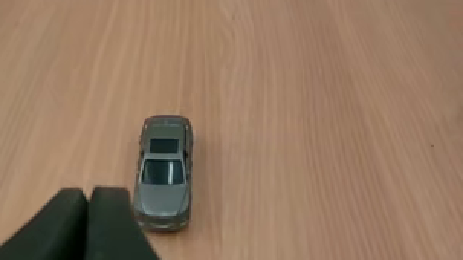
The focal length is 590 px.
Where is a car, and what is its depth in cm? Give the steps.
Position in the image: (161, 204)
Edges: (136, 172), (189, 174)
Size in pixels = sqrt((189 - 136)**2 + (174 - 172)**2) = 53 px
Actual size ~ 2.5 cm
Depth = focal length * actual size / size in pixels = 590 * 2.5 / 53 = 27.8 cm
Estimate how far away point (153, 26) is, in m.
0.41
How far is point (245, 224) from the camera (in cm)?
27.7
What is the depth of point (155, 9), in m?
0.43
